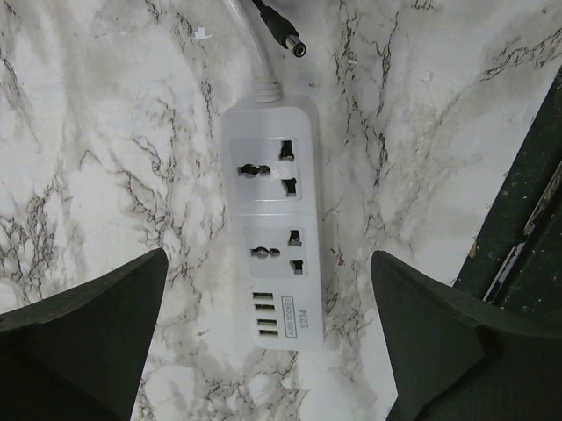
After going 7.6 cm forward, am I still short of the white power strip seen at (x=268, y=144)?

no

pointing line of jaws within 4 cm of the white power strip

yes

